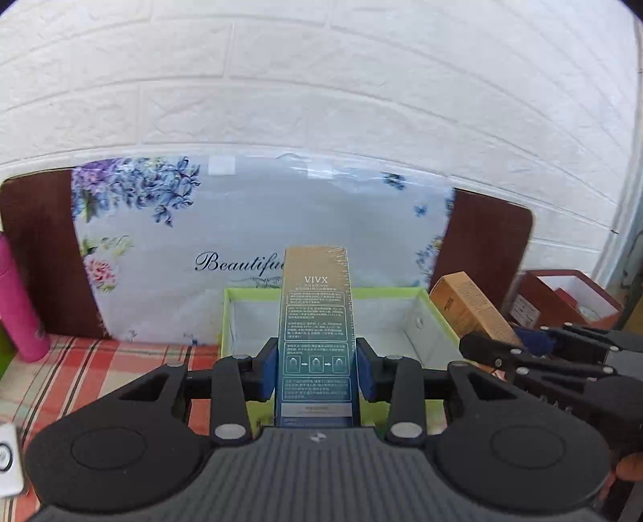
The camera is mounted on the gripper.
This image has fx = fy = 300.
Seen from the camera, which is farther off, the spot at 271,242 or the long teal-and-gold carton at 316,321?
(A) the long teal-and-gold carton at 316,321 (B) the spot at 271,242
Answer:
(B) the spot at 271,242
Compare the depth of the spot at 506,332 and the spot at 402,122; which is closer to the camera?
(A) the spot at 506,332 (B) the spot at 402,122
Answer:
(A) the spot at 506,332
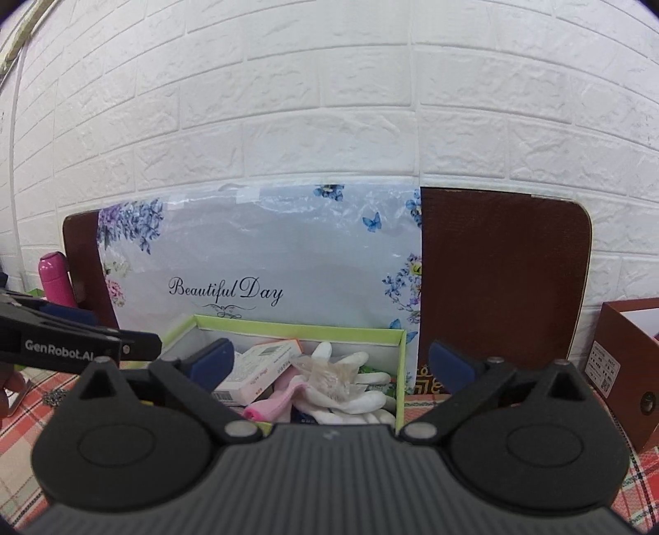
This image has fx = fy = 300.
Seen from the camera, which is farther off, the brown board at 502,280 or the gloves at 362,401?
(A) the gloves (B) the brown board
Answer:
(B) the brown board
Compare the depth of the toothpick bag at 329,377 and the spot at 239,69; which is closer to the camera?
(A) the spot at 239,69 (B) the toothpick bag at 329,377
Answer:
(B) the toothpick bag at 329,377
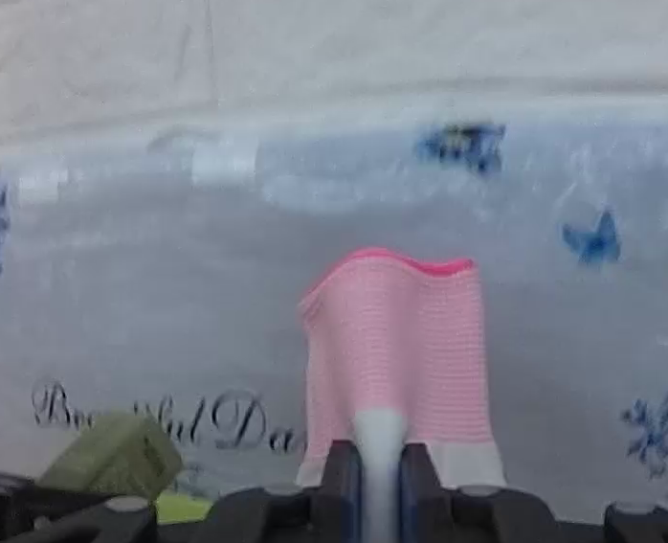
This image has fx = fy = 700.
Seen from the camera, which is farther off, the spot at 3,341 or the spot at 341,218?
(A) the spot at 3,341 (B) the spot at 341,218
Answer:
(A) the spot at 3,341
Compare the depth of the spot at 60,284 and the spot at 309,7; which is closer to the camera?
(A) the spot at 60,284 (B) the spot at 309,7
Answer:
(B) the spot at 309,7
